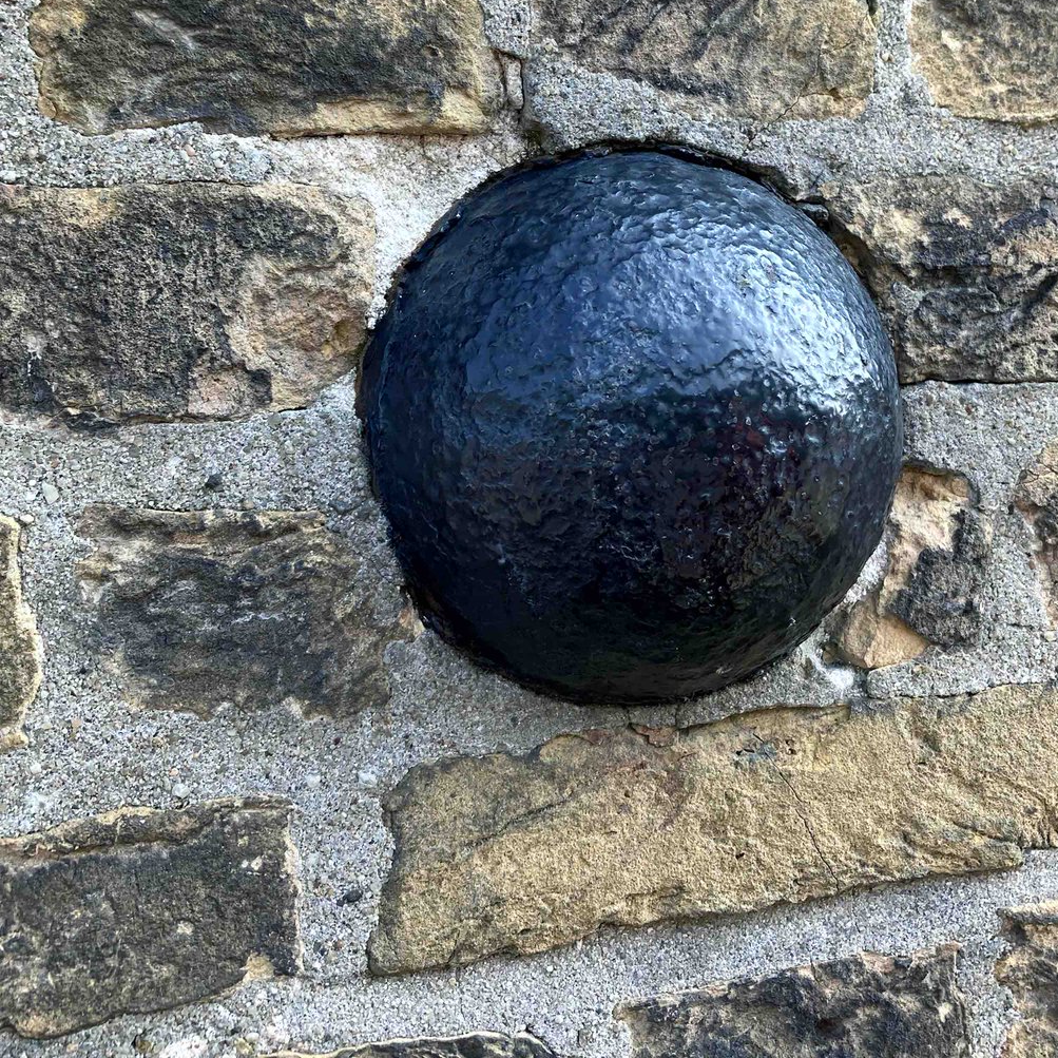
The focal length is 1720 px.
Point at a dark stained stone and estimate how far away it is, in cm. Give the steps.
Location: (266, 32)
Opposite edges: (31, 24), (482, 35)
Size in the image = √((482 − 31)² + (35 − 24)²) = 451 px
Physical size ≈ 16.4 cm
Depth = focal length × physical size ÷ size in the image = 1720 × 16.4 ÷ 451 = 62.5 cm
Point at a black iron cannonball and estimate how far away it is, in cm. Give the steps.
Location: (629, 425)
Opposite edges: (595, 155), (664, 698)
Size in the image = √((664 − 595)² + (698 − 155)²) = 547 px
Physical size ≈ 19.5 cm
Depth = focal length × physical size ÷ size in the image = 1720 × 19.5 ÷ 547 = 61.3 cm
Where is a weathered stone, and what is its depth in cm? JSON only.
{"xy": [729, 816], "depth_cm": 69.2}
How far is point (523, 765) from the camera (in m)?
0.67
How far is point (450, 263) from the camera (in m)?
0.64
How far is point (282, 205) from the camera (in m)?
0.62
